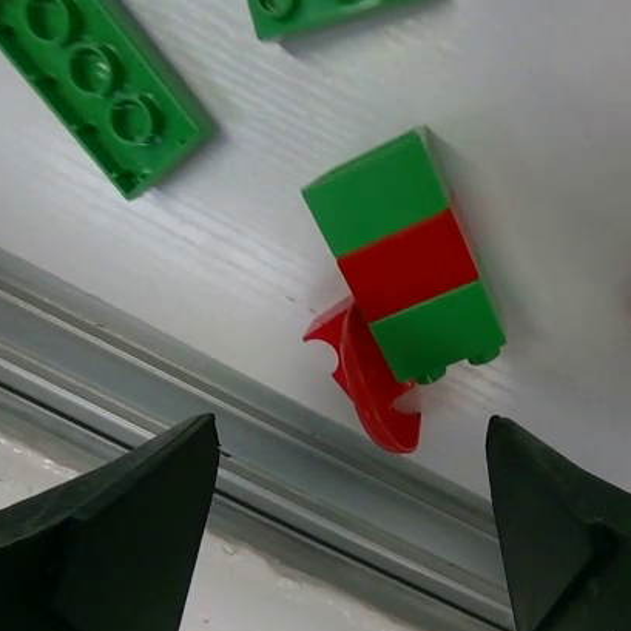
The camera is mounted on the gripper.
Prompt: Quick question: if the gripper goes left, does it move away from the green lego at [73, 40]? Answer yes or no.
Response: no

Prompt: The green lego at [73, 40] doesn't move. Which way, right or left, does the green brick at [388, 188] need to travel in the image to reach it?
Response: left

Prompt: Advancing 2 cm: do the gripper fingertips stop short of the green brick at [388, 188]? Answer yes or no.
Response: yes

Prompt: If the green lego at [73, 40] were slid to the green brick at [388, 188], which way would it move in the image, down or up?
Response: down

